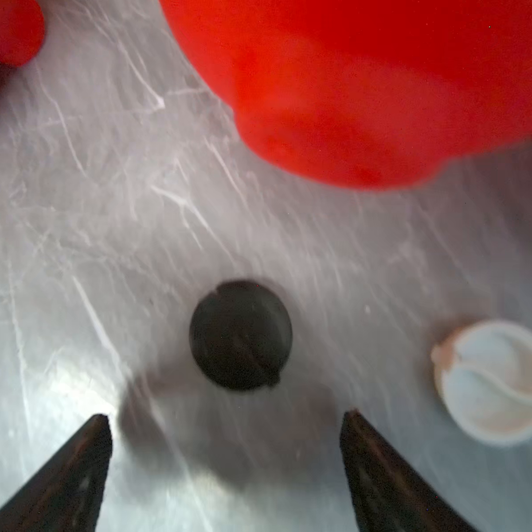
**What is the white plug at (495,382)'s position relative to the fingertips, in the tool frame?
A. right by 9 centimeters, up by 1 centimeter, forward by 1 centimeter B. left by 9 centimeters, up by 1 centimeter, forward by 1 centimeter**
A. right by 9 centimeters, up by 1 centimeter, forward by 1 centimeter

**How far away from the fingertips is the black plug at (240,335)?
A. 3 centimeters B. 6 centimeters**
A. 3 centimeters

